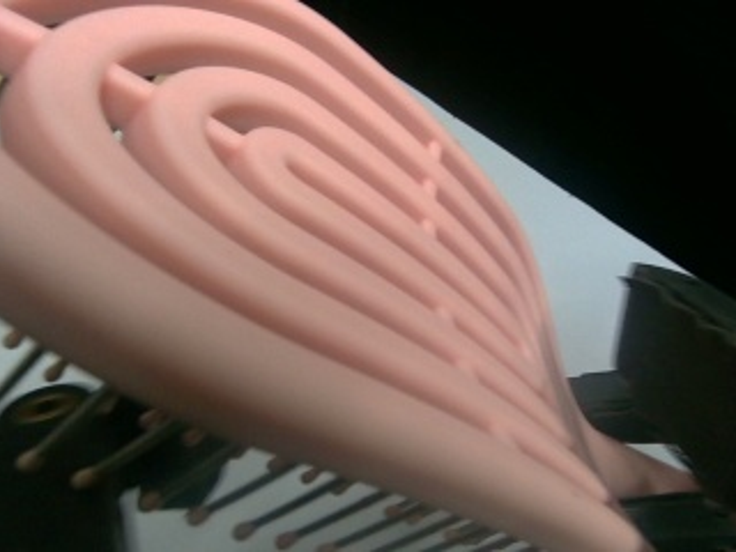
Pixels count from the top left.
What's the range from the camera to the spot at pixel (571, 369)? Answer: It's about 275 millimetres away.
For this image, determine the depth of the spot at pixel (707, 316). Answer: Around 115 millimetres.
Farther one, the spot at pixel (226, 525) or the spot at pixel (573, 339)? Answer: Looks like the spot at pixel (573, 339).
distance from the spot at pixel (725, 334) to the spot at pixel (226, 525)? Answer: About 169 millimetres apart.
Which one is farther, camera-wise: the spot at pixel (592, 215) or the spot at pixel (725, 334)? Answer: The spot at pixel (592, 215) is further.
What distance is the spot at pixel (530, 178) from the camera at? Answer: Estimated at 409 millimetres.
